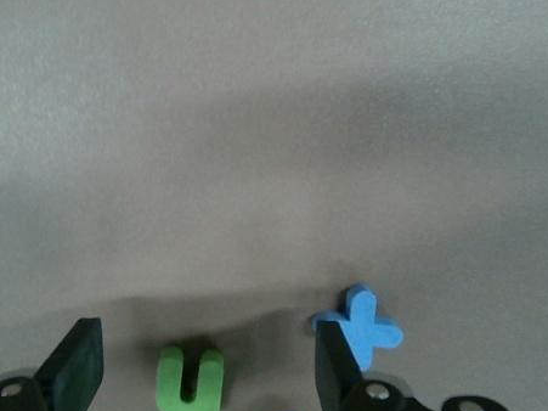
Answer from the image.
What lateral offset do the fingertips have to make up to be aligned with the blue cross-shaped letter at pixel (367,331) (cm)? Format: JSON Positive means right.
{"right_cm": 5.5}
